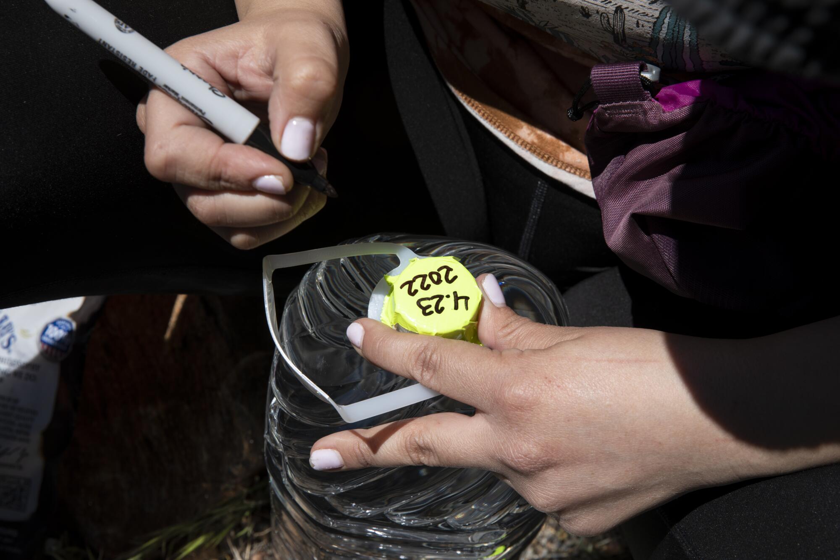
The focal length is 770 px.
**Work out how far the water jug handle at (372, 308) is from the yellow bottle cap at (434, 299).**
They're about 1.4 inches apart.

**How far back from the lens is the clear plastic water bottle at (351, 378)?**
15.5 inches.

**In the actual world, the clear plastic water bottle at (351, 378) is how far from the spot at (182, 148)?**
That's roughly 5.9 inches.

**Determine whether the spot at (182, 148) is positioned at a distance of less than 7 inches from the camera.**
Nope.

